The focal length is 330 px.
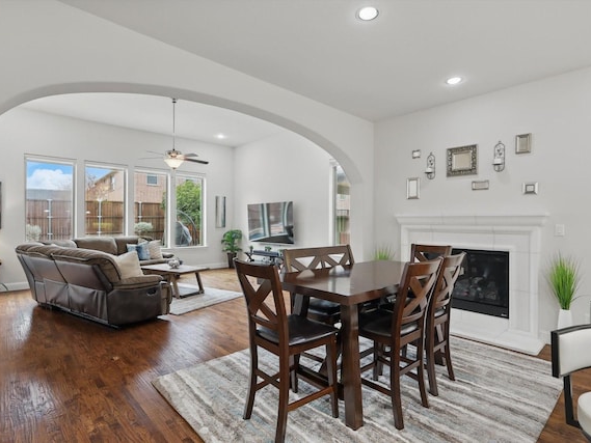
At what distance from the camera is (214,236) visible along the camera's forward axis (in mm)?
8652

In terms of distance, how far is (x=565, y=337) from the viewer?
1475 mm

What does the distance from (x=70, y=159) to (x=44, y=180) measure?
0.60 m

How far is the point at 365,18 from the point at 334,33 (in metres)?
0.29

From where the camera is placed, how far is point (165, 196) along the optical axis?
793 cm

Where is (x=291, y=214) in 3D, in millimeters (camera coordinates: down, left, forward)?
(-156, 87, 7082)

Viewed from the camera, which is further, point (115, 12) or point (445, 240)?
point (445, 240)

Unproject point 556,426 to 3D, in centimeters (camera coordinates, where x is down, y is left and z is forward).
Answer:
(126, -160, 202)

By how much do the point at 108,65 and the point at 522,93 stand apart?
403 cm

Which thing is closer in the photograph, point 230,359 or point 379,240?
point 230,359

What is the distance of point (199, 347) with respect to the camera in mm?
3314

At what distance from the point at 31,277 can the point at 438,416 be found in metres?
5.42

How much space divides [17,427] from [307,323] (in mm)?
1876

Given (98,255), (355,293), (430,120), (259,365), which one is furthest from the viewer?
(430,120)

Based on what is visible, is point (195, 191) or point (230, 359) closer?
point (230, 359)

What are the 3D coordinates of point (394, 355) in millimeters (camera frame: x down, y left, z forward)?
(819, -604, 2022)

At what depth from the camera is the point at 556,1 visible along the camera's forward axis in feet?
7.27

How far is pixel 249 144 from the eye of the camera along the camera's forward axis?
27.8 feet

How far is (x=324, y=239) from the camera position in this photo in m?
6.59

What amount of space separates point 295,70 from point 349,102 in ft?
3.69

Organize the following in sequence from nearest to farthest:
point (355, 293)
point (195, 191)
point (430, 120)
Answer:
point (355, 293) < point (430, 120) < point (195, 191)

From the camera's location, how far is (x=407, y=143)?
4.60m

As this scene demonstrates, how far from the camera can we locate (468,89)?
3.74 meters
